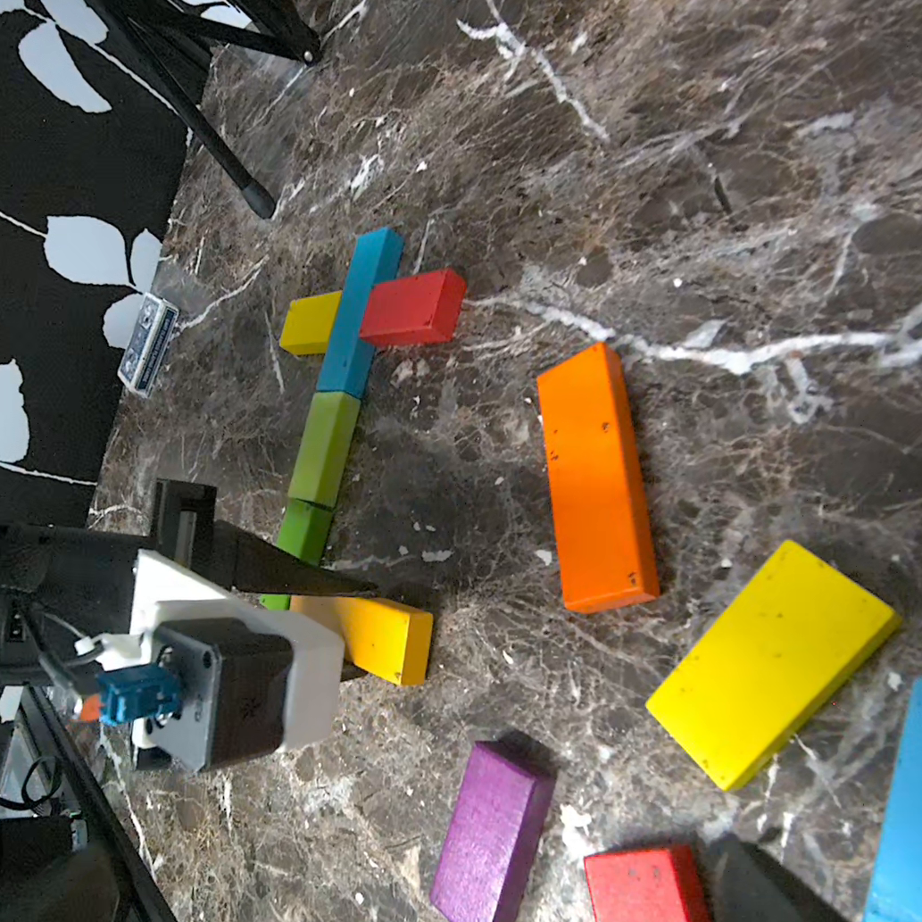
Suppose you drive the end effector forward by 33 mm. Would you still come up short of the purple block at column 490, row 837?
yes
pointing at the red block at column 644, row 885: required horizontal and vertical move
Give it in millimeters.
right: 68 mm and down: 72 mm
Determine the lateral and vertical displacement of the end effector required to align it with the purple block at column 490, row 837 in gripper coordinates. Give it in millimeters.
right: 30 mm and down: 95 mm
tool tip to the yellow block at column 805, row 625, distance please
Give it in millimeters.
124 mm
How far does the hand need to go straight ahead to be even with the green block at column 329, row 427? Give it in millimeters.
264 mm
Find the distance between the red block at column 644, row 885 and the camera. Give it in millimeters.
171 mm
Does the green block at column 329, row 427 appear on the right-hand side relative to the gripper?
no
